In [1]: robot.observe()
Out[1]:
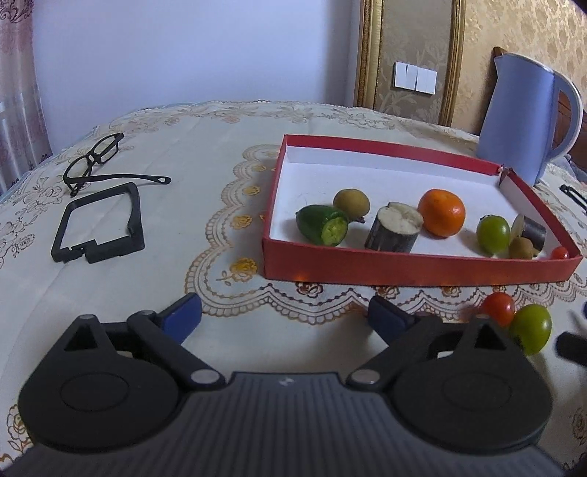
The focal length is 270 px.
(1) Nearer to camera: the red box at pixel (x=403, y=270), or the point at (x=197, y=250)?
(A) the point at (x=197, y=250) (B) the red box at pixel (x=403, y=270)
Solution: B
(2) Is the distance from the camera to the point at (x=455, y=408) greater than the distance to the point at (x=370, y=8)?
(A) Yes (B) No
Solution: B
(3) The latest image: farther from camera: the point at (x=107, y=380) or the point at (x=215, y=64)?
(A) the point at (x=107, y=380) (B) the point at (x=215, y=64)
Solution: B
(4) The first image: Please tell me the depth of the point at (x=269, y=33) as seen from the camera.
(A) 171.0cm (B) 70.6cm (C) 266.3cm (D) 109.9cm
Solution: B
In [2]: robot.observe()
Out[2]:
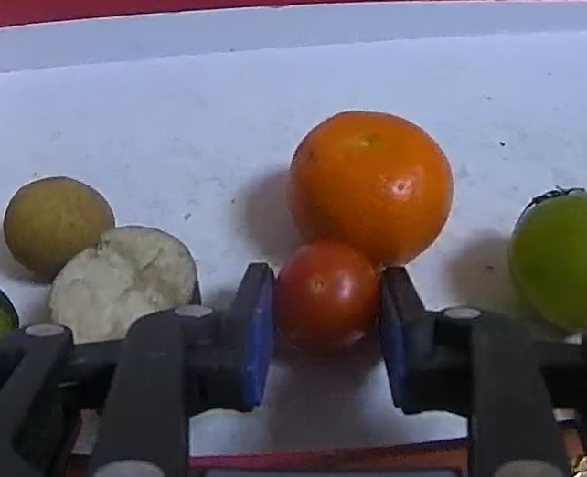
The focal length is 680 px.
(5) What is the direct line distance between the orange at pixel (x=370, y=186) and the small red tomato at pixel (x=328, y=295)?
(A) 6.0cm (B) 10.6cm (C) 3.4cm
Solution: C
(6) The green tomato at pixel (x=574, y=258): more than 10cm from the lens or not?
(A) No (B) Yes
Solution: B
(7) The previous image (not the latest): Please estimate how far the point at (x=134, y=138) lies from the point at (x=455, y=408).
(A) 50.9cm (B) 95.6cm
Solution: A
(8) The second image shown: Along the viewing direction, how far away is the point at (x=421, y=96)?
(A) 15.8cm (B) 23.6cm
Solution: B
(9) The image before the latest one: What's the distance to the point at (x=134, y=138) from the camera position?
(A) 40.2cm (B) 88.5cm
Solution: A
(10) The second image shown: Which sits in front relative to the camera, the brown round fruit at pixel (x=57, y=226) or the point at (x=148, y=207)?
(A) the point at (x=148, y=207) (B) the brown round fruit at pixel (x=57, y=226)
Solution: B
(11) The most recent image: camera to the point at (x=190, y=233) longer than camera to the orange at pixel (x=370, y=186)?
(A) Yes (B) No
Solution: A
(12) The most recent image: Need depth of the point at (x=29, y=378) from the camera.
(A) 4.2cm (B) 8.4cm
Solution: B
